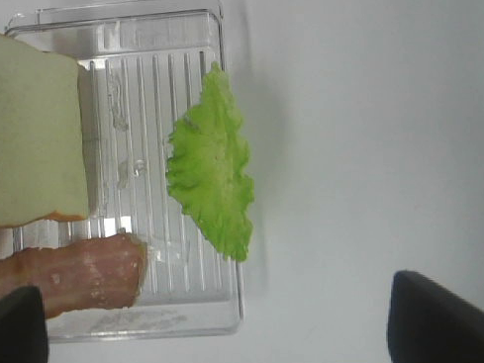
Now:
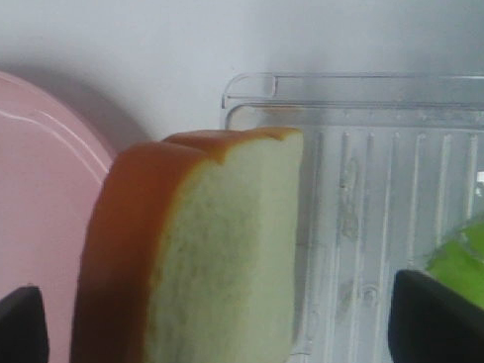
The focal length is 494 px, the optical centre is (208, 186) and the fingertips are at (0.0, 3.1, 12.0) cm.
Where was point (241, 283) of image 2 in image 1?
[7, 123]
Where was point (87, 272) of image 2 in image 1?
out of view
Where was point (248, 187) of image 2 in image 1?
[5, 63]
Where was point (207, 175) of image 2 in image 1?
out of view
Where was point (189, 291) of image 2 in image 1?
out of view
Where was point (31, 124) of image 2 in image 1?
out of view
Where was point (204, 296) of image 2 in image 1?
out of view
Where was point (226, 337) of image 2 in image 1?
out of view
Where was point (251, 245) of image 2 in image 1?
[15, 103]
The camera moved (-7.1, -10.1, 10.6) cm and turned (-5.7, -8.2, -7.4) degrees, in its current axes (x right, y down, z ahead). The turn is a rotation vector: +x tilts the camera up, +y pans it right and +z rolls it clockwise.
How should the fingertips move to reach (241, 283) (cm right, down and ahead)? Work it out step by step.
Same point in image 1: (7, 123)
Lens distortion: small
With the camera's turn undone = (7, 123) rotated by (5.7, 8.2, 7.4) degrees = (95, 56)
Parallax in y = 56 - 283 = -227 px
Pixels from centre = 56 - 186 = -130 px
Depth = (focal length * move down - pixels from centre * move ahead) / parallax = (494 * (-10.1) - (-130) * 10.6) / (-227) = (-4989.4 - (-1378)) / (-227) = -3611.4 / (-227) = 15.9 cm
Right of the camera = (x - centre x) * depth / focal length = (241 - 208) * 15.9 / 494 = 1.1 cm
Down from the camera = (y - centre y) * depth / focal length = (283 - 186) * 15.9 / 494 = 3.1 cm
From the fingertips = (right, down, depth) - fingertips = (1.1, 3.1, 15.9) - (0.0, 3.1, 12.0) = (1.1, 0.0, 3.9) cm
Between the fingers? no
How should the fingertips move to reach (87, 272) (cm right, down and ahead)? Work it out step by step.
Same point in image 1: out of view, so can't triangulate
Estimated depth ≈ 11.3 cm
Right of the camera = (x - centre x) * depth / focal length = (87 - 208) * 11.3 / 494 = -2.8 cm
Down from the camera = (y - centre y) * depth / focal length = (272 - 186) * 11.3 / 494 = 2.0 cm
From the fingertips = (right, down, depth) - fingertips = (-2.8, 2.0, 11.3) - (0.0, 3.1, 12.0) = (-2.8, -1.1, -0.7) cm
Between the fingers? maybe
